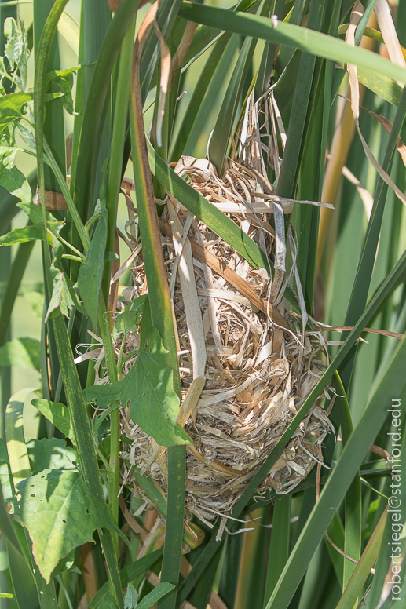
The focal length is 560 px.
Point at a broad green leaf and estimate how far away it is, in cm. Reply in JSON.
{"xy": [146, 391], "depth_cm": 26.9}
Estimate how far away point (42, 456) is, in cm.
32.4
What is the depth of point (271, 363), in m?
0.325
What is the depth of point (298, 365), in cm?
33.6
